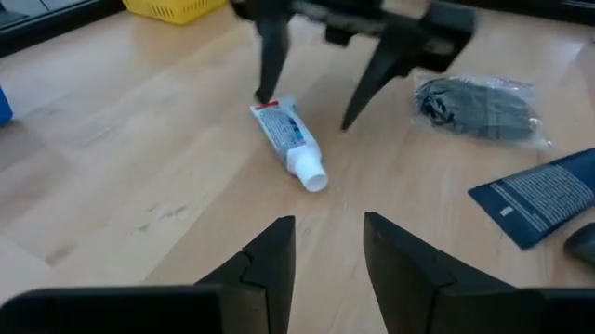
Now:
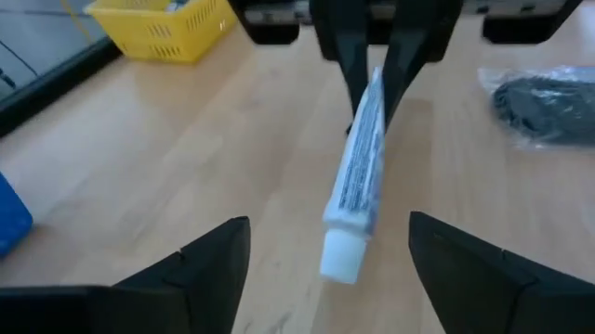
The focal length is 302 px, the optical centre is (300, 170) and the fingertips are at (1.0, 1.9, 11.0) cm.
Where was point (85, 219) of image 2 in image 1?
[56, 123]
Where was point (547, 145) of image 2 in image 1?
[443, 130]
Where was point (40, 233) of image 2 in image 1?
[14, 126]
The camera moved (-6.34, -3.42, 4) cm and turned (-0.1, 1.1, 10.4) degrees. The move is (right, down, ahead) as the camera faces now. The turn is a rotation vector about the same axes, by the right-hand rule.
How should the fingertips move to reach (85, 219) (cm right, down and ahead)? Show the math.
In image 1: (56, 123)
Lens distortion: small
With the camera's turn undone = (56, 123) rotated by (0.1, -1.1, -10.4) degrees = (42, 168)
Parallax in y = 168 - 219 = -51 px
Pixels from centre = 168 - 170 = -2 px
Depth = (focal length * move down - pixels from centre * move ahead) / parallax = (302 * (-3.42) - (-2) * 4) / (-51) = (-1032.84 - (-8)) / (-51) = -1024.84 / (-51) = 20.1 cm
Right of the camera ~ -14.5 cm
Down from the camera ~ 3.3 cm
Offset = (right, down, depth) - fingertips = (-14.5, 3.3, 20.1) - (1.0, 1.9, 11.0) = (-15.5, 1.4, 9.1) cm
Between the fingers? no
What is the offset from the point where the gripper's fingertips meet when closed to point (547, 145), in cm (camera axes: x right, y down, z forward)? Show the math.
In image 1: (443, 130)
Lens distortion: small
With the camera's turn undone = (443, 130) rotated by (0.1, -1.1, -10.4) degrees = (427, 105)
Parallax in x = 427 - 547 = -120 px
Pixels from centre = 427 - 300 = 127 px
Depth = (focal length * move right - pixels from centre * move ahead) / parallax = (302 * (-6.34) - 127 * 4) / (-120) = (-1914.68 - 508) / (-120) = -2422.68 / (-120) = 20.2 cm
Right of the camera ~ 16.8 cm
Down from the camera ~ -1.7 cm
Offset = (right, down, depth) - fingertips = (16.8, -1.7, 20.2) - (1.0, 1.9, 11.0) = (15.8, -3.6, 9.2) cm
Between the fingers? no
